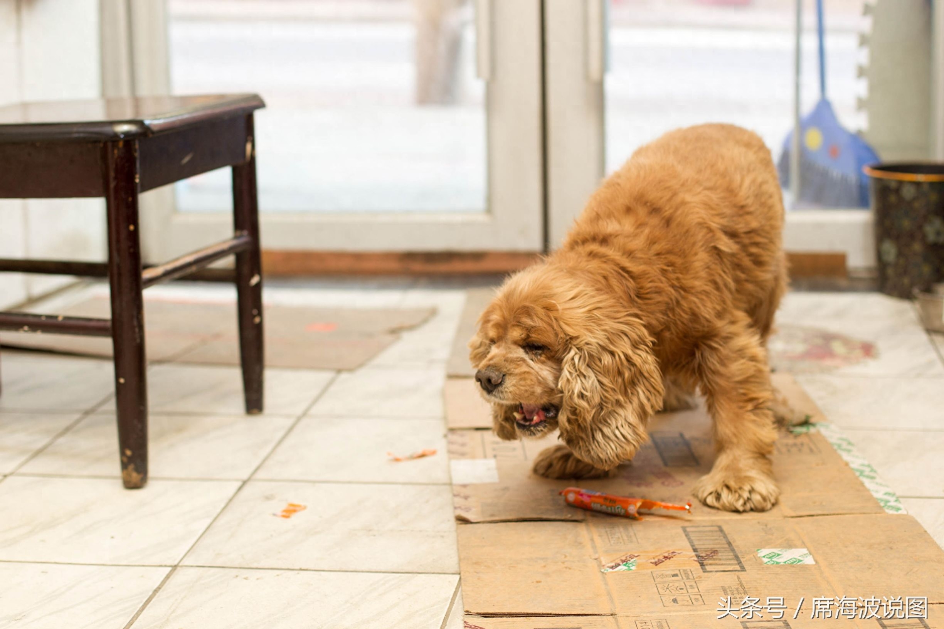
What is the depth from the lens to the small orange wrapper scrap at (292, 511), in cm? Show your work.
Edges: (274, 514), (306, 507)
Physical size parallel to the image plane ≈ 7.4 cm
Apparent size = sqrt((306 - 274)^2 + (514 - 507)^2) = 33 px
Focal length ≈ 980 px
Depth = focal length * physical size / apparent size = 980 * 7.4 / 33 = 219.8 cm
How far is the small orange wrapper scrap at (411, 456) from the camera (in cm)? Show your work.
Edges: (388, 456), (436, 453)
Physical size parallel to the image plane ≈ 12.3 cm
Apparent size = sqrt((436 - 388)^2 + (456 - 453)^2) = 48 px
Depth = focal length * physical size / apparent size = 980 * 12.3 / 48 = 251.1 cm
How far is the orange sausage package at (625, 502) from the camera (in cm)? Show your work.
Edges: (560, 494), (690, 512)
Physical size parallel to the image plane ≈ 28.0 cm
Apparent size = sqrt((690 - 560)^2 + (512 - 494)^2) = 131 px
Depth = focal length * physical size / apparent size = 980 * 28.0 / 131 = 209.5 cm
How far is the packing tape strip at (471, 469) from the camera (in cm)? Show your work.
Edges: (450, 472), (497, 470)
Physical size parallel to the image plane ≈ 11.2 cm
Apparent size = sqrt((497 - 450)^2 + (472 - 470)^2) = 47 px
Depth = focal length * physical size / apparent size = 980 * 11.2 / 47 = 233.5 cm
